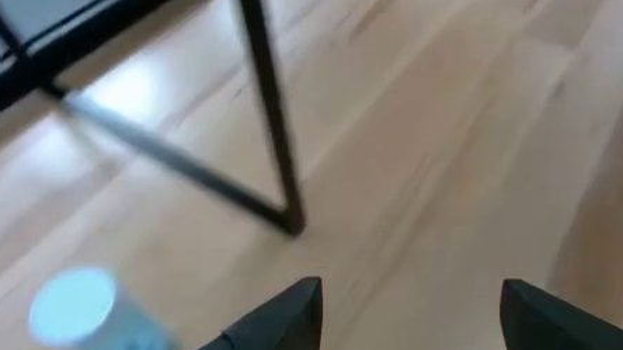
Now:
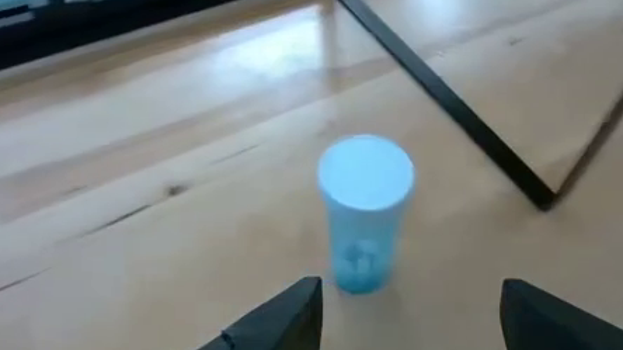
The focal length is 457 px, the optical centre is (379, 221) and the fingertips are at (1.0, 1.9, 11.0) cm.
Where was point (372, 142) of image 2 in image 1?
[75, 276]
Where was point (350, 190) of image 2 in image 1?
[70, 324]
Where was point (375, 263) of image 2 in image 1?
out of view
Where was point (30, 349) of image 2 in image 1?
out of view
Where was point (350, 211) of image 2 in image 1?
[84, 336]
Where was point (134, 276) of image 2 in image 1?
out of view
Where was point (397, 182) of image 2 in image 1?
[102, 300]
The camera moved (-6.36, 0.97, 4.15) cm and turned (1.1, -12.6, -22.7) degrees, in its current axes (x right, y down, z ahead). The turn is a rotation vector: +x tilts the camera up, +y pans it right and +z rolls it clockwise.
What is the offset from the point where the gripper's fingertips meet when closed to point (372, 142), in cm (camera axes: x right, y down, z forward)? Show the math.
Match in image 1: (75, 276)
Lens distortion: small
With the camera's turn undone = (75, 276) rotated by (-1.1, 12.6, 22.7) degrees = (202, 188)
Disparity in x = 202 - 372 = -170 px
Pixels from centre = 202 - 379 = -177 px
Depth = (focal length * move right - pixels from centre * move ahead) / disparity = (457 * (-6.36) - (-177) * 4.15) / (-170) = (-2906.52 - (-734.55)) / (-170) = -2171.97 / (-170) = 12.8 cm
Right of the camera = (x - centre x) * depth / focal length = (372 - 379) * 12.8 / 457 = -0.2 cm
Down from the camera = (y - centre y) * depth / focal length = (142 - 221) * 12.8 / 457 = -2.2 cm
From the fingertips = (right, down, depth) - fingertips = (-0.2, -2.2, 12.8) - (1.0, 1.9, 11.0) = (-1.2, -4.1, 1.8) cm
Would closing now pinch that exact spot? no
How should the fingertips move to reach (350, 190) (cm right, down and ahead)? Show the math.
Match in image 1: (70, 324)
Lens distortion: small
With the camera's turn undone = (70, 324) rotated by (-1.1, 12.6, 22.7) degrees = (182, 226)
Disparity in x = 182 - 350 = -168 px
Pixels from centre = 182 - 379 = -197 px
Depth = (focal length * move right - pixels from centre * move ahead) / disparity = (457 * (-6.36) - (-197) * 4.15) / (-168) = (-2906.52 - (-817.55)) / (-168) = -2088.97 / (-168) = 12.4 cm
Right of the camera = (x - centre x) * depth / focal length = (350 - 379) * 12.4 / 457 = -0.8 cm
Down from the camera = (y - centre y) * depth / focal length = (190 - 221) * 12.4 / 457 = -0.8 cm
From the fingertips = (right, down, depth) - fingertips = (-0.8, -0.8, 12.4) - (1.0, 1.9, 11.0) = (-1.8, -2.7, 1.4) cm
Would closing now pinch that exact spot? no
